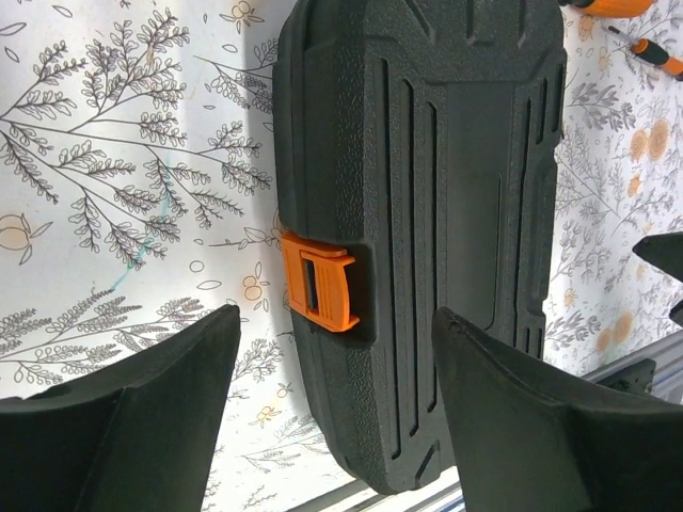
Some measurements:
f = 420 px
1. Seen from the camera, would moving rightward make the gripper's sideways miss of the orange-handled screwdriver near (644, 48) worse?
no
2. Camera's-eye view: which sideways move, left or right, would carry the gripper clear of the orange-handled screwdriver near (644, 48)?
left
